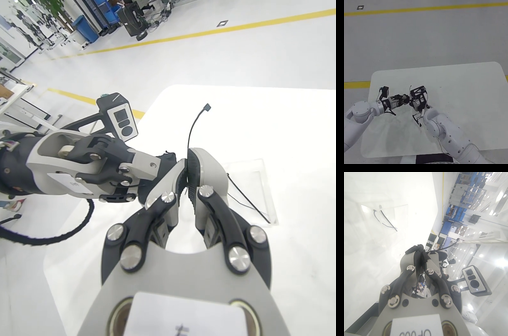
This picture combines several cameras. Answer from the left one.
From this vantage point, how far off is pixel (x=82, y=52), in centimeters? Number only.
417.5

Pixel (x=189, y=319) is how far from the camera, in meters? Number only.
0.048

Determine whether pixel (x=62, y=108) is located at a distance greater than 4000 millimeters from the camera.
No.

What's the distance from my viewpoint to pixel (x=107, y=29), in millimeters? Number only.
3870

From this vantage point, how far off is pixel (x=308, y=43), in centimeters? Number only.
96.2

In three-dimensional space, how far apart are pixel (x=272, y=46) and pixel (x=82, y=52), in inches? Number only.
198.4

